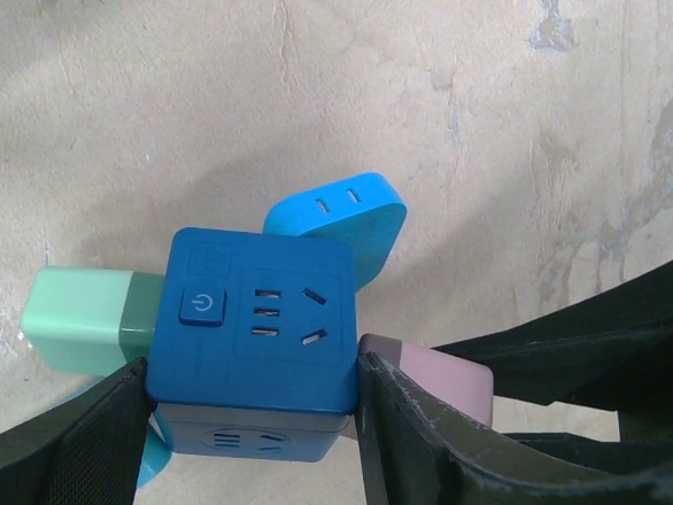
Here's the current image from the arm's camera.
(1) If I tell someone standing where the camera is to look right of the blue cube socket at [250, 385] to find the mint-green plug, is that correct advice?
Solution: no
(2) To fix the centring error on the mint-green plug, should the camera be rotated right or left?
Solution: left
